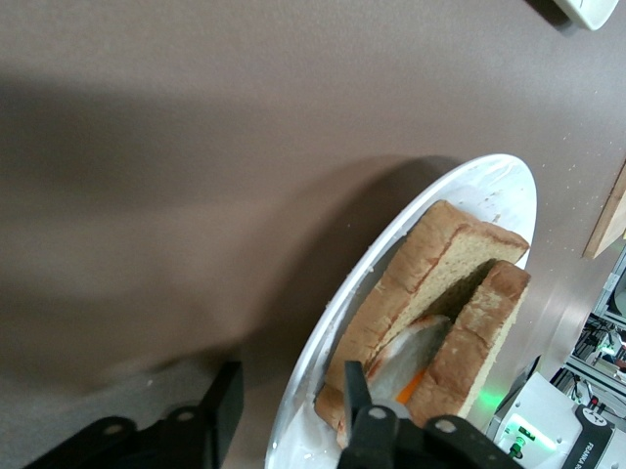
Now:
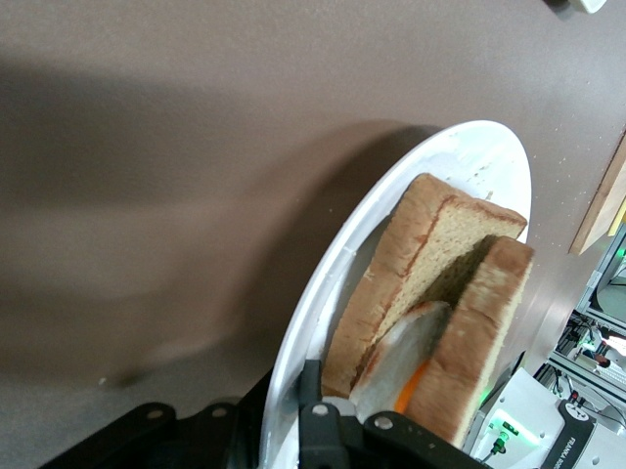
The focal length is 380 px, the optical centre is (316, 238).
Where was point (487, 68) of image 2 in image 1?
[494, 87]
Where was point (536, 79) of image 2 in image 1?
[542, 93]
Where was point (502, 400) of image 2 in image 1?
[517, 404]
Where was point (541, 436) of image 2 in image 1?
[558, 441]
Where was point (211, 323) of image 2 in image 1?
[244, 330]
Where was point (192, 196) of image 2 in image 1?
[229, 218]
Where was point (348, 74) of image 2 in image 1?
[365, 103]
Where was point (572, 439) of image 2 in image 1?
[590, 444]
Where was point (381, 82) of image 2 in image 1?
[395, 108]
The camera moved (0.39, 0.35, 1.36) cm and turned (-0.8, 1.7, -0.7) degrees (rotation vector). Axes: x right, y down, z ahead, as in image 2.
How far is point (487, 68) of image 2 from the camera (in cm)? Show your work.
In image 1: (494, 87)
Lens distortion: small
Without the rotation = (494, 87) rotated by (0.8, -1.7, 0.7) degrees = (483, 85)
Shift in y = 85 − 68 = 17 px
Pixels from centre = 85 − 238 = -153 px
Depth = (focal length × move down − pixels from centre × move ahead) ÷ shift = (380 × 0.35 − (-153) × 1.36) ÷ 17 = (133 − (-208.08)) ÷ 17 = 341.08 ÷ 17 = 20.1 cm
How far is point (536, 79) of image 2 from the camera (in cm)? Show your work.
In image 1: (542, 93)
Lens distortion: small
Without the rotation = (542, 93) rotated by (0.8, -1.7, 0.7) degrees = (530, 92)
Shift in y = 92 − 79 = 13 px
Pixels from centre = 92 − 238 = -146 px
Depth = (focal length × move down − pixels from centre × move ahead) ÷ shift = (380 × 0.35 − (-146) × 1.36) ÷ 13 = (133 − (-198.56)) ÷ 13 = 331.56 ÷ 13 = 25.5 cm
